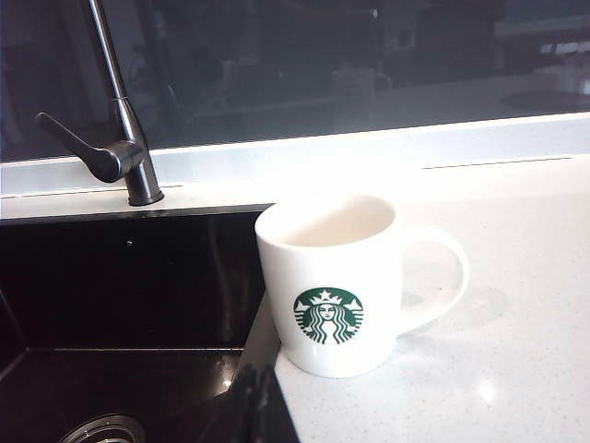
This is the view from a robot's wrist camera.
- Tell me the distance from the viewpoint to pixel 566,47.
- Approximately 519 mm.
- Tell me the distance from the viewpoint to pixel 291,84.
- Approximately 578 mm.
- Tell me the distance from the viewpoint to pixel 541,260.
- Approximately 345 mm.
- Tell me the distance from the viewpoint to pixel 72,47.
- Approximately 591 mm.
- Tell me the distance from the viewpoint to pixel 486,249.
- Approximately 370 mm.
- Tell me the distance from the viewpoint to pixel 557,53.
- Approximately 523 mm.
